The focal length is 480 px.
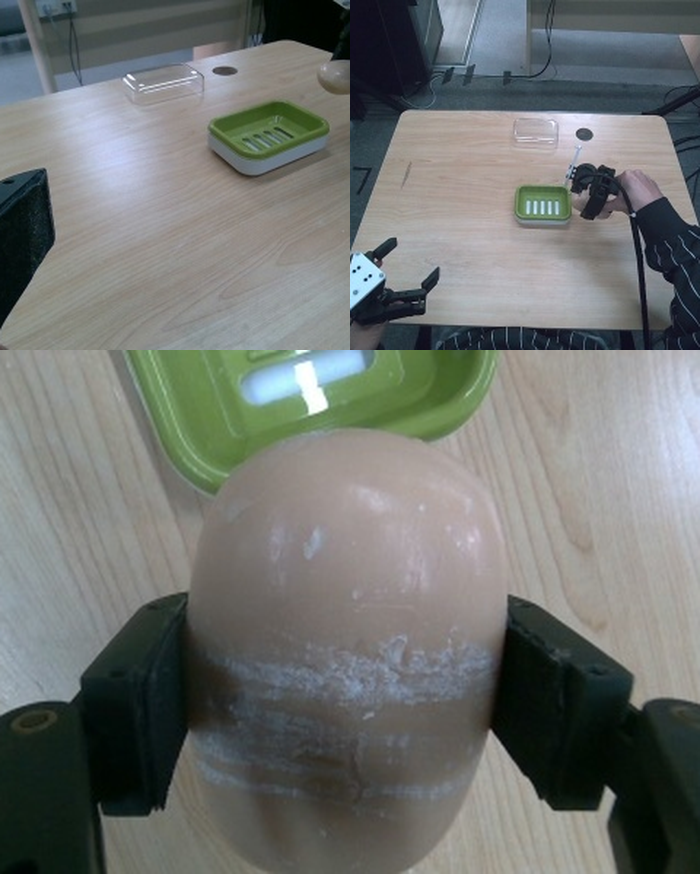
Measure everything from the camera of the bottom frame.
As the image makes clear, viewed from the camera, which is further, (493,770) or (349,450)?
(493,770)

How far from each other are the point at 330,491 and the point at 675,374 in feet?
0.571

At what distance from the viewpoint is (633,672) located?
20.1 centimetres

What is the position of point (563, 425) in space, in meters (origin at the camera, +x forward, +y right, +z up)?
(0.173, 0.074, 0.066)

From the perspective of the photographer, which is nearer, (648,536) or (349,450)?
(349,450)

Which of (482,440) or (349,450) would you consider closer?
(349,450)

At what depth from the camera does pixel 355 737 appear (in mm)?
68

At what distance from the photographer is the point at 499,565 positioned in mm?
75

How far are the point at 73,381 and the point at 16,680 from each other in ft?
0.326

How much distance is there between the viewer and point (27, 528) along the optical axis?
0.139m

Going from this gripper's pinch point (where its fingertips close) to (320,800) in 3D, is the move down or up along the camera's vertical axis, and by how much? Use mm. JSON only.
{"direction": "down", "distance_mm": 22}

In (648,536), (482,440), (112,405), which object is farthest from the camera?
(648,536)

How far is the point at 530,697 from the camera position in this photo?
0.079m

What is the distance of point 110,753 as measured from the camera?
0.062m

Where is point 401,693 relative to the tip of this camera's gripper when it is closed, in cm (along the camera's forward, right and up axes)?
(-4.4, 0.9, -0.5)

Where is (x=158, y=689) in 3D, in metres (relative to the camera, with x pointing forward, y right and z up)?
(0.066, -0.027, -0.011)

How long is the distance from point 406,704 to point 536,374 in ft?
0.482

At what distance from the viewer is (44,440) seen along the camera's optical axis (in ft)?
0.444

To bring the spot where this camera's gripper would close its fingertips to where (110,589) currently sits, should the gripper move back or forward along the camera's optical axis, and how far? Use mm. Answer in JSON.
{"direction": "forward", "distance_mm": 36}

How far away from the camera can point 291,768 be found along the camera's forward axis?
0.071 m

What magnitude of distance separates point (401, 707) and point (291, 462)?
3.8 centimetres

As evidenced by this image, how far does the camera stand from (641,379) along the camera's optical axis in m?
0.174

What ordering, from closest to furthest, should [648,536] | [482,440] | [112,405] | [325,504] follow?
1. [325,504]
2. [112,405]
3. [482,440]
4. [648,536]

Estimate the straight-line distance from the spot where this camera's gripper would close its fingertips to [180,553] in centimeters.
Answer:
7.0

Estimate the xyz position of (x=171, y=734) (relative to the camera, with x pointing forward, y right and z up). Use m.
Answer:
(0.072, -0.028, -0.019)

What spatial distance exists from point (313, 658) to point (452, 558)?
0.078 feet

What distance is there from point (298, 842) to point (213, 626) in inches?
1.48
